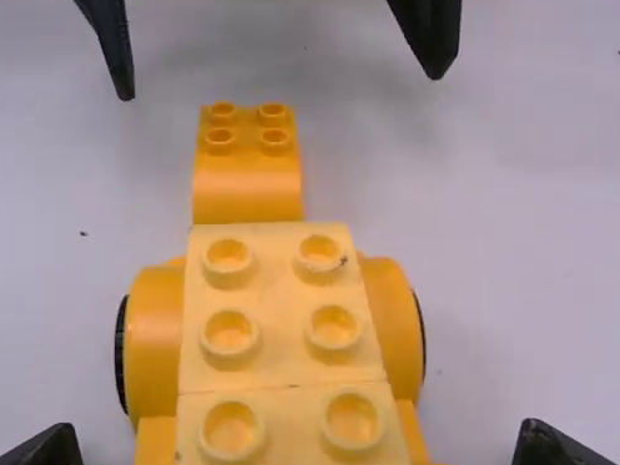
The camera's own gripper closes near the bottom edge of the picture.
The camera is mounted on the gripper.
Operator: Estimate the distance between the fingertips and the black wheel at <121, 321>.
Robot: 4.3 cm.
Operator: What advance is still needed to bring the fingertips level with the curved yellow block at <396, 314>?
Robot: 1.0 cm.
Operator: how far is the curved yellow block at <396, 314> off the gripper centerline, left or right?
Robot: Right 1.8 cm.
